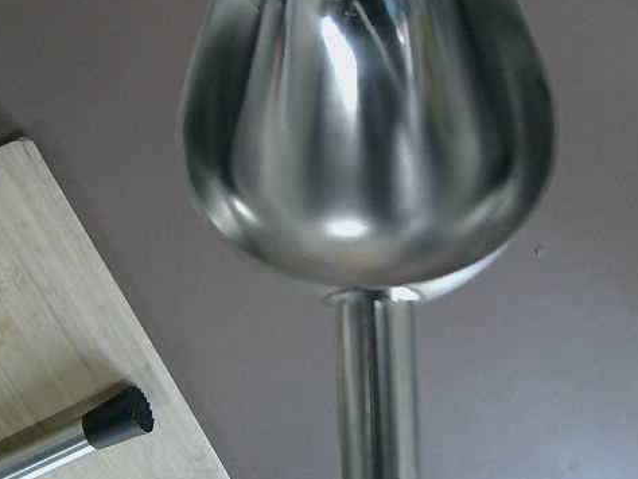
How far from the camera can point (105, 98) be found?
37.2 centimetres

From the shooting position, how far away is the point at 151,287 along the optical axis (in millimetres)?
408

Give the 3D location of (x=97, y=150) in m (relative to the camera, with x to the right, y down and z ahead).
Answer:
(-0.134, -0.054, 0.379)

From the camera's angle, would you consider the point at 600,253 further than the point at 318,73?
Yes

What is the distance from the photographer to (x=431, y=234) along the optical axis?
4.51 inches

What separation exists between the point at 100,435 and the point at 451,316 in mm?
247

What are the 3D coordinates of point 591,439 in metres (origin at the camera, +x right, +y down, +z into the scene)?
(0.217, 0.159, 0.491)

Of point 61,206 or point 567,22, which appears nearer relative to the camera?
point 61,206

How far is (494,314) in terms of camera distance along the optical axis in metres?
0.447

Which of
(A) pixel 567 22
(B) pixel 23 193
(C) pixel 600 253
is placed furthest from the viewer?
(C) pixel 600 253

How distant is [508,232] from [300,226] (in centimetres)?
4.2

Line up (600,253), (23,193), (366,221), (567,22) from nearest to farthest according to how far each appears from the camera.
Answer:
(366,221) → (23,193) → (567,22) → (600,253)

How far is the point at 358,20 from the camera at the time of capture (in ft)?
0.386

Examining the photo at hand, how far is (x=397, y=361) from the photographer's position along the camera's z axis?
10.4cm

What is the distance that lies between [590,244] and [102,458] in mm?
369

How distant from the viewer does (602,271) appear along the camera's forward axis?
0.449 m

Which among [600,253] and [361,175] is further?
[600,253]

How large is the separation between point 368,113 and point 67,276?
0.316 meters

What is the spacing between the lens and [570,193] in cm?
42.9

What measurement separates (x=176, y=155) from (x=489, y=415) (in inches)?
11.76

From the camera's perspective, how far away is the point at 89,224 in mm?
391

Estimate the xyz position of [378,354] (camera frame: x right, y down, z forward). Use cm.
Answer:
(1.0, 1.9, 10.4)

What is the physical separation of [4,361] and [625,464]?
1.554 ft
